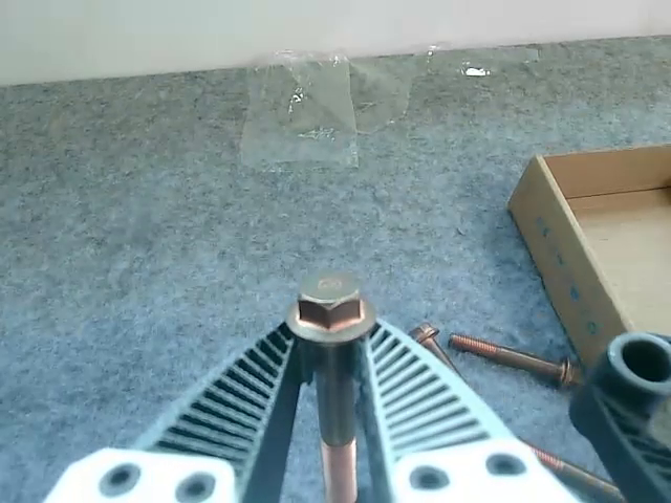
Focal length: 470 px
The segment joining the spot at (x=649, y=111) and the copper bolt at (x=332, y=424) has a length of 0.454 m.
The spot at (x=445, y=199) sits 0.362 m from the camera.
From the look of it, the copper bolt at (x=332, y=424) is 0.123 m from the camera.
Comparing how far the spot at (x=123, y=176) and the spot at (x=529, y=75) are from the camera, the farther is the spot at (x=529, y=75).
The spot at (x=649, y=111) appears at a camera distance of 0.430 m.
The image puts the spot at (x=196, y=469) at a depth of 0.072 m.
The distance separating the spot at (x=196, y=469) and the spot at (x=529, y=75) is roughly 0.479 m.
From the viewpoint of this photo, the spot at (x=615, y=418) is 0.122 m away.
